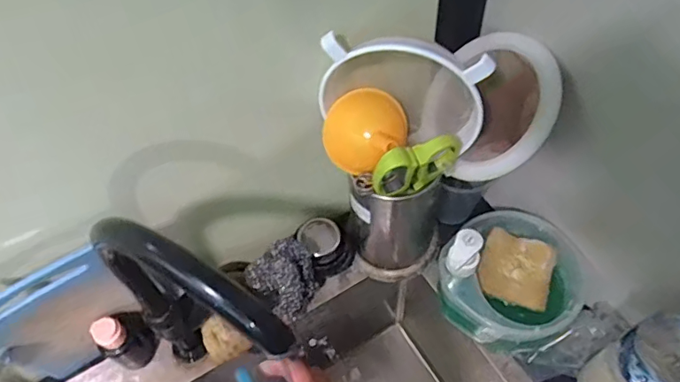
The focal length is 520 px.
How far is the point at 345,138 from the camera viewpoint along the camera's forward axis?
500 mm

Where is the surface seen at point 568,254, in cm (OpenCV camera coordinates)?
(24.8, 6.9, 56.7)

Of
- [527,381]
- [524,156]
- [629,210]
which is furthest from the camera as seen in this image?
[527,381]

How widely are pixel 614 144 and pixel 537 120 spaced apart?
88 mm

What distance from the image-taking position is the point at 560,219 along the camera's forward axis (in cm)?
57.8

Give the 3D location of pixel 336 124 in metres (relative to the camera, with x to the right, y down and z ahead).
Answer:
(-0.003, -0.063, 0.495)

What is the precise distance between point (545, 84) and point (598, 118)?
2.63 inches

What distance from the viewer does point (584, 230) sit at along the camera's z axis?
55.4 cm

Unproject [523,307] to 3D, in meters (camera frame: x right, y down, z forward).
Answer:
(0.194, 0.123, 0.553)

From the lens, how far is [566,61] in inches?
18.50

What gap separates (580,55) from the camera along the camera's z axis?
45.4 centimetres

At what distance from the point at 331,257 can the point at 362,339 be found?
215 mm

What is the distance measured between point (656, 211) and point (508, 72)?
0.594 ft

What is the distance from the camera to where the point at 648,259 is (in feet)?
1.632

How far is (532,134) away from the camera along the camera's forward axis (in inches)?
17.23

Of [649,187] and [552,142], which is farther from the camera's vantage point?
[552,142]

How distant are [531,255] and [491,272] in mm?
50

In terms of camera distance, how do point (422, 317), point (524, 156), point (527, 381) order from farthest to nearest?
point (422, 317) > point (527, 381) > point (524, 156)

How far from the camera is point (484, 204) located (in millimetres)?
686

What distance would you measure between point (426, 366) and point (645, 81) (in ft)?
1.653

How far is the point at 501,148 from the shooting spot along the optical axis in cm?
49.3

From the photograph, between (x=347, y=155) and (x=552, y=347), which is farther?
(x=552, y=347)

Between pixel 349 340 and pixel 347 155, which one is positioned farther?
pixel 349 340
